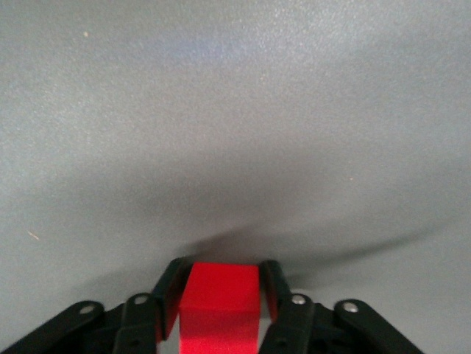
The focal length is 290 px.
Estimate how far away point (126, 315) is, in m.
0.104
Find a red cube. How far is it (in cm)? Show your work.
Position in the image: (220, 305)
Endpoints: (177, 308), (260, 308)
Apparent size = 260 - 177 = 83 px
Actual size ≈ 3.5 cm
Distance from the camera = focal length · actual size / apparent size = 290 · 3.5 / 83 = 12.2 cm
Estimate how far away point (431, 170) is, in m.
0.134
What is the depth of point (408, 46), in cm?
12.1
